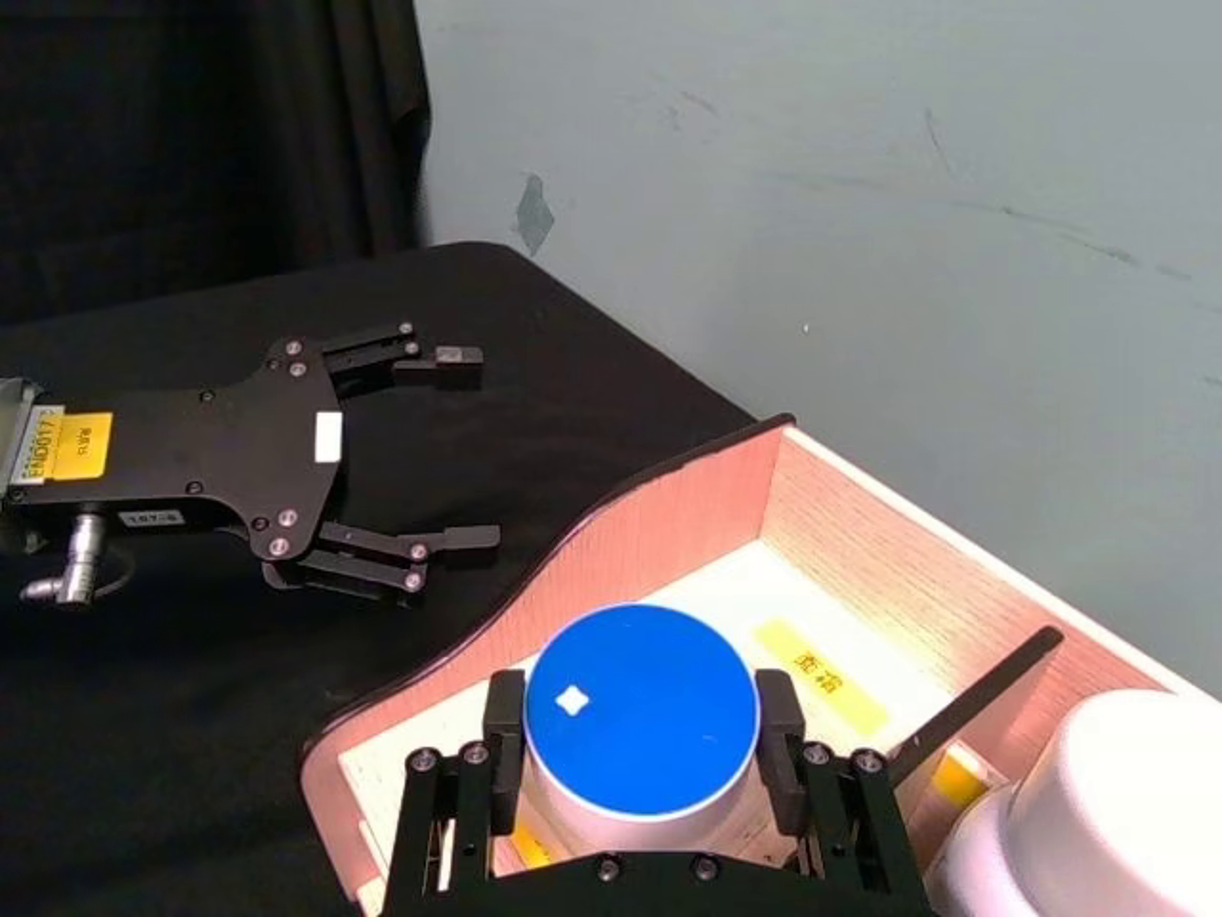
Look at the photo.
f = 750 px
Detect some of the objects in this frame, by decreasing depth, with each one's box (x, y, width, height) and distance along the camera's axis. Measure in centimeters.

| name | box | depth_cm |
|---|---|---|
| black curtain | [0, 0, 428, 321] | 72.5 |
| white plastic bottle | [928, 690, 294, 227] | 10.1 |

